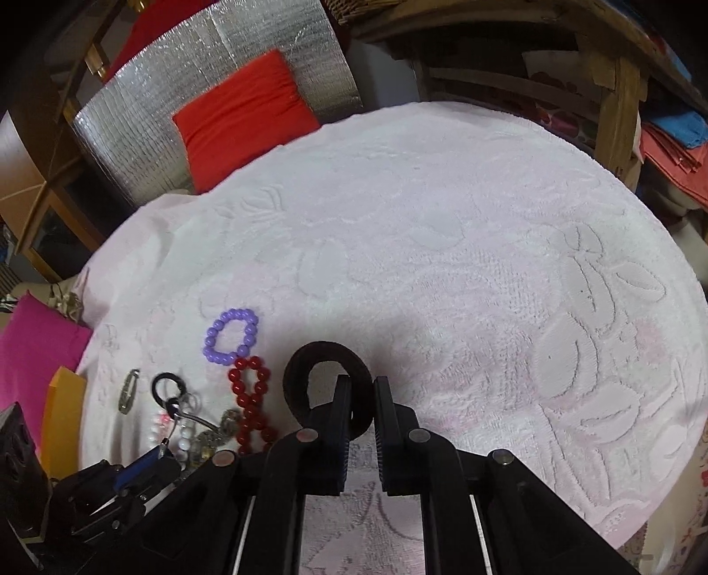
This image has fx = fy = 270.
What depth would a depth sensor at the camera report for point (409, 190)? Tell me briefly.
From where the picture was taken, point (409, 190) is about 24.3 cm away.
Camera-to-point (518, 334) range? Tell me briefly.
In camera coordinates, point (518, 334) has a depth of 14.0 cm.
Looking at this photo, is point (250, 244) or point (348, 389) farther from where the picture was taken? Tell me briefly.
Of point (250, 244) and point (348, 389), the more distant from the viewpoint is point (250, 244).
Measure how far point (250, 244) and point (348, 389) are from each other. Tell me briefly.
distance from point (250, 244) to point (348, 389) is roughly 22.3 cm
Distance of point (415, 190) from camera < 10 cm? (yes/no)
No.
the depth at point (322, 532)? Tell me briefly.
Point (322, 532) appears at a camera distance of 11.2 cm.
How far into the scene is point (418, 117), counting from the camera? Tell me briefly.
The range from the camera to point (418, 117) is 36.5 cm.
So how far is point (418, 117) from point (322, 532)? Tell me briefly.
A straight line from point (418, 117) to point (322, 532) would be 52.9 cm long.
